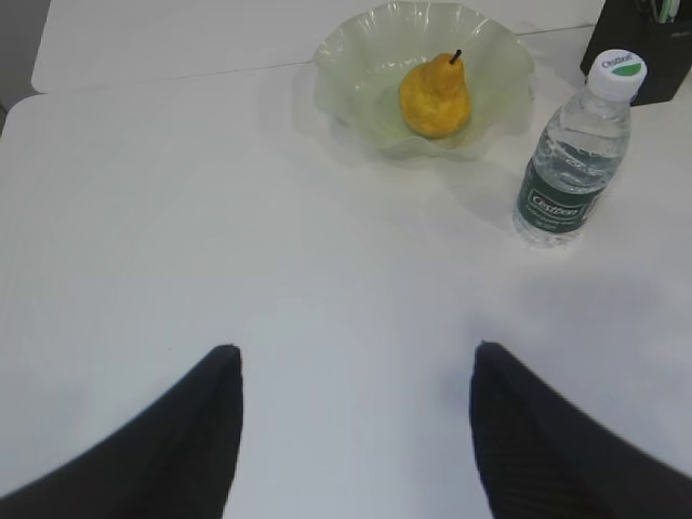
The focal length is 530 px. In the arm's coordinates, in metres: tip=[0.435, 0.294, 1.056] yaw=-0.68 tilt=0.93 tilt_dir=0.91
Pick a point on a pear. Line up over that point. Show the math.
Pear: at (435, 95)
Going straight down, the gripper lands at: (357, 516)
Error right in the image ~ 0.073 m
Error up in the image ~ 0.344 m
Image right, in the arm's axes = (cos(yaw), sin(yaw)) = (cos(-0.68), sin(-0.68)) = (0.778, -0.629)
Image up, in the arm's axes = (-sin(yaw), cos(yaw)) = (0.629, 0.778)
Move = error right * image right + error up * image up = 0.073 * (0.778, -0.629) + 0.344 * (0.629, 0.778) = (0.273, 0.222) m
Target = tip + move = (0.435, 0.294) + (0.273, 0.222) = (0.708, 0.516) m
Length of the move = sqrt(0.273**2 + 0.222**2) = 0.352 m
Lined up before the move (within 0.02 m)? 0.352 >= 0.02, so no
